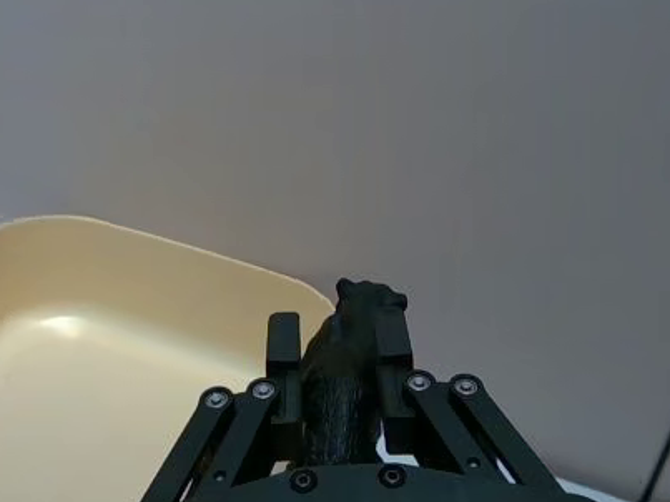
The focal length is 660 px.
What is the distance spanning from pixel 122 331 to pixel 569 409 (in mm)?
293

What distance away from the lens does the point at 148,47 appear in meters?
0.372

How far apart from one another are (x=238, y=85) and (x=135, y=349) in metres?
0.197

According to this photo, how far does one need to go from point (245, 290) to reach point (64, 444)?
13.6cm

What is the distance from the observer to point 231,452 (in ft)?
0.444

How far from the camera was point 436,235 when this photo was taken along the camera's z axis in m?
0.372

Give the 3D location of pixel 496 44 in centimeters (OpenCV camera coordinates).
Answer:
(7.9, -10.2, 31.4)

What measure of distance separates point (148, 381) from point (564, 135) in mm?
293

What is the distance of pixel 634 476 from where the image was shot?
40.3 centimetres

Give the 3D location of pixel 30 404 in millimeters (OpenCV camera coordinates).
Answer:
(-184, 93, 401)

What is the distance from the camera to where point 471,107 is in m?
0.333

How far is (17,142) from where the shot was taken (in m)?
0.436

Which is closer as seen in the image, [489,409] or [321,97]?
[489,409]

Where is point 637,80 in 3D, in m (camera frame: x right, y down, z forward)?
(0.143, -0.081, 0.304)

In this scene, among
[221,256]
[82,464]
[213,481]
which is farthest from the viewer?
[221,256]

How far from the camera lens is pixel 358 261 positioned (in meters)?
0.397

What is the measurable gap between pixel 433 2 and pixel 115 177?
23.4 centimetres

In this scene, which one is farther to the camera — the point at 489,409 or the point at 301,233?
the point at 301,233

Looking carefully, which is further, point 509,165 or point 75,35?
point 75,35

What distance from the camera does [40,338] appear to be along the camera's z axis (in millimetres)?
446

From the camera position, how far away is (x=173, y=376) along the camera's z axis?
1.426 ft

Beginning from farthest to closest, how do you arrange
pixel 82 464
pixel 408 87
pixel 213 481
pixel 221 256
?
1. pixel 221 256
2. pixel 82 464
3. pixel 408 87
4. pixel 213 481

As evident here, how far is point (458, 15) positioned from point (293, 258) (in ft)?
0.580
